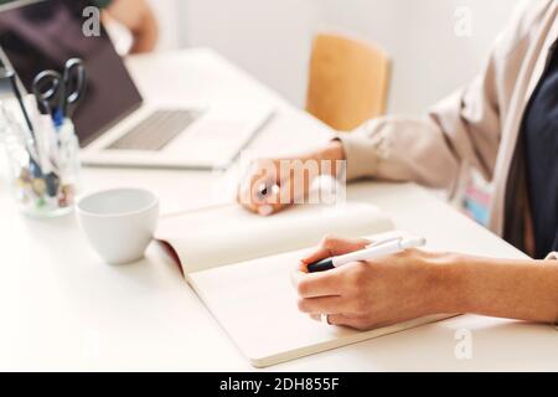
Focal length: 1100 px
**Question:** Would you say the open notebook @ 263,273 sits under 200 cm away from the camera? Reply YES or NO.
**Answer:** YES

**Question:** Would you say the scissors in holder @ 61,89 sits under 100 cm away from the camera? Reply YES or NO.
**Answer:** NO

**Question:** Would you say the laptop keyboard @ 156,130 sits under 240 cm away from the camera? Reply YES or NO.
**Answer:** YES

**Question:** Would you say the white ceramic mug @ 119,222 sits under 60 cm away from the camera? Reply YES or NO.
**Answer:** NO

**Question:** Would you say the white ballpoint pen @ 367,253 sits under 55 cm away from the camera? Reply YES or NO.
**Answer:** NO

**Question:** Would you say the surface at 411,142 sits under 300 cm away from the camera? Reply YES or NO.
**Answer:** YES

